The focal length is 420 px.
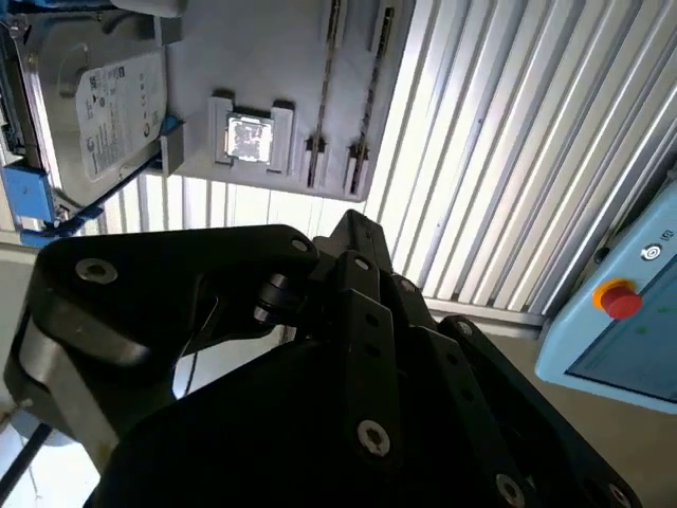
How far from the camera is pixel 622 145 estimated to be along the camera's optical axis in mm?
348

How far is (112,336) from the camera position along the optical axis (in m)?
0.067

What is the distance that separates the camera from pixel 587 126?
33.9 cm

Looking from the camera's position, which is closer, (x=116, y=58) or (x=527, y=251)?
(x=116, y=58)

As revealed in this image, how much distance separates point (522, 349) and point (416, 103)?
0.312 metres

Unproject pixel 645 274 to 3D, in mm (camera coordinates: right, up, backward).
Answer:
(278, -19, -372)

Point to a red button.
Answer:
(619, 301)

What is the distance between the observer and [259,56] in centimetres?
30.9

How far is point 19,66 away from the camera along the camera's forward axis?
6.97 inches

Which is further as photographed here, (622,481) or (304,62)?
(304,62)

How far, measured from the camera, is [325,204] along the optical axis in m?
0.381

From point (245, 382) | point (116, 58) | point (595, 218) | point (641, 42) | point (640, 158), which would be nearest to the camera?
point (245, 382)

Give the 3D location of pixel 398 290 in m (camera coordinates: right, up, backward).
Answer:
(0.018, -0.011, -0.121)

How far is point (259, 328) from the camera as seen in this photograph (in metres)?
0.108

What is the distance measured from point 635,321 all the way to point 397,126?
30.0 centimetres

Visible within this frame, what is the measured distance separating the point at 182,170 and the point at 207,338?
0.294 meters

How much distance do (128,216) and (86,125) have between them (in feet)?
0.587

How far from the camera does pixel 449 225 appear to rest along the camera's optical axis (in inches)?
15.41
